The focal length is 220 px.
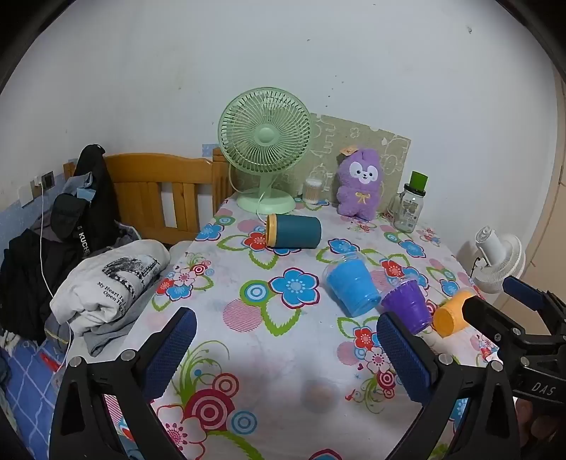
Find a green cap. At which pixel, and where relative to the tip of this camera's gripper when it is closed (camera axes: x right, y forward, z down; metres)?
[418,181], offset (0.387, 0.395, -0.225)

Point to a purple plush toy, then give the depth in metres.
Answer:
[359,182], 0.588 metres

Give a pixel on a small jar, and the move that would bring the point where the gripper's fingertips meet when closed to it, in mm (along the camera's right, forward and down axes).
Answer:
(313,190), offset (90, 534, -211)

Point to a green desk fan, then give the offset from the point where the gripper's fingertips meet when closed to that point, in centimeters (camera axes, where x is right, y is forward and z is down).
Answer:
(265, 149), offset (-4.2, 31.7, -25.1)

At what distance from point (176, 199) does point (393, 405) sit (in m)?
0.83

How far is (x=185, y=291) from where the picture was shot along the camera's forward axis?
31.4cm

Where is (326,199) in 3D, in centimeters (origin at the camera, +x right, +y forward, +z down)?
(14.1, 72.3, -16.1)

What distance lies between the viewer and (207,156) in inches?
25.94

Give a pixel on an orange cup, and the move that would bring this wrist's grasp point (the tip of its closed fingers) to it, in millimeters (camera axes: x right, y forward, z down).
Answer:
[451, 313], offset (263, 127, 71)

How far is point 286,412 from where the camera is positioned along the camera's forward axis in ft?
0.60

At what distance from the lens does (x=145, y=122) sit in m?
0.58

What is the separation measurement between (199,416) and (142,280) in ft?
1.30

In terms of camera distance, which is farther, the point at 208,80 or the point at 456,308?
the point at 208,80

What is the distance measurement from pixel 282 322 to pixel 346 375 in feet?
0.38

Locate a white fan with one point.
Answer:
(499, 258)

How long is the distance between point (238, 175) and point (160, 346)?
2.267 feet

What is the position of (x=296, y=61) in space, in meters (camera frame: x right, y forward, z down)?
(0.035, 0.481, -0.560)

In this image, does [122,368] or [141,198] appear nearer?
[122,368]

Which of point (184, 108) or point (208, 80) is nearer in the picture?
point (208, 80)

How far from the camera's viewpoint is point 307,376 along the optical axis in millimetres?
226

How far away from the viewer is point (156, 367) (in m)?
0.06

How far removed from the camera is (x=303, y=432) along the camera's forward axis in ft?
0.54

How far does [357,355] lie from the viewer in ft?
0.83
